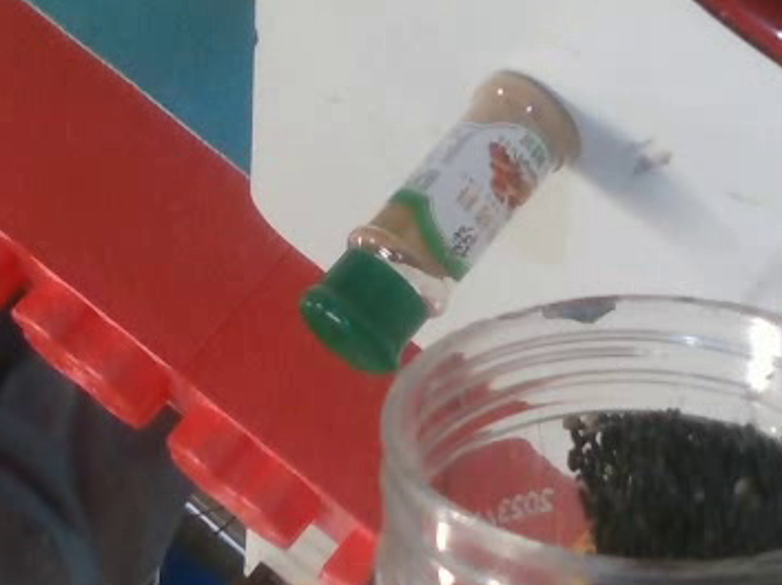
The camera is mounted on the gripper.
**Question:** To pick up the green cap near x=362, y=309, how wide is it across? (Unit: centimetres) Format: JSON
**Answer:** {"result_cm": 3.2}

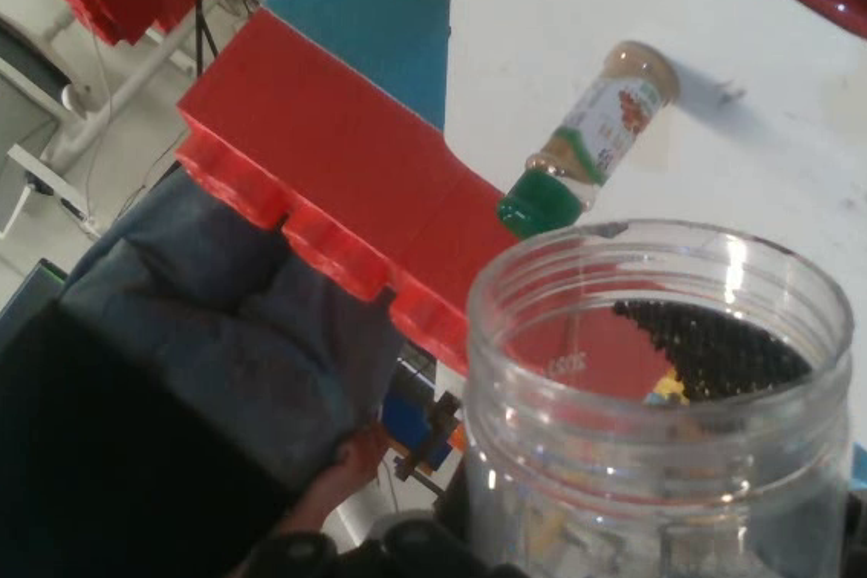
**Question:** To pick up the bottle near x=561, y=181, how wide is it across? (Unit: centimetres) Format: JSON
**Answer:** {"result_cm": 3.1}

